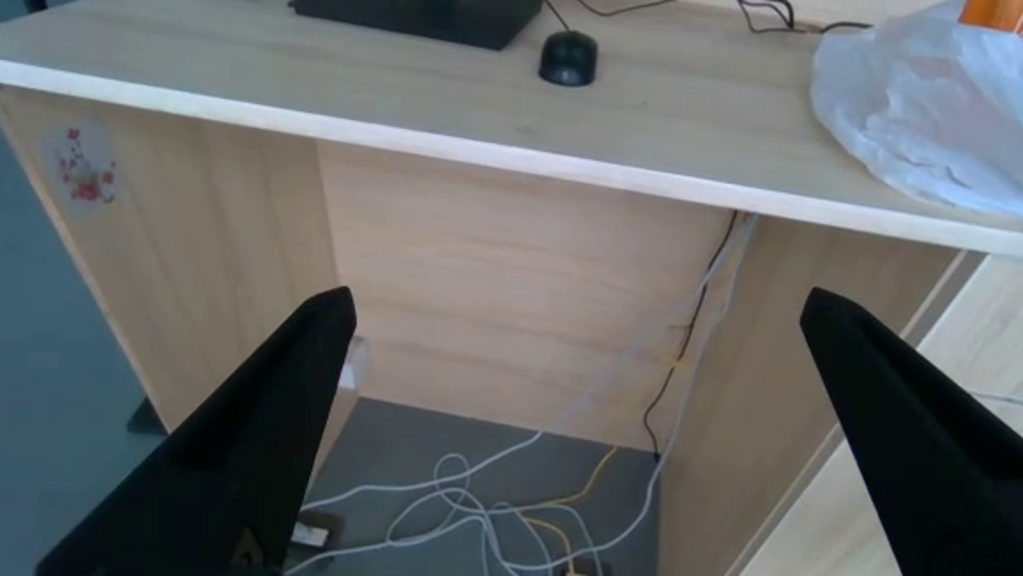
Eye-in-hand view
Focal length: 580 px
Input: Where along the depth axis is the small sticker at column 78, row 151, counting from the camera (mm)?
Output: 533 millimeters
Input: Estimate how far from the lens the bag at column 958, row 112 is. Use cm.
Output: 38.7 centimeters
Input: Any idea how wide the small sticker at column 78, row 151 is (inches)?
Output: 2.1 inches
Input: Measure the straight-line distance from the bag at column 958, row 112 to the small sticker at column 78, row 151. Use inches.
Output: 28.6 inches
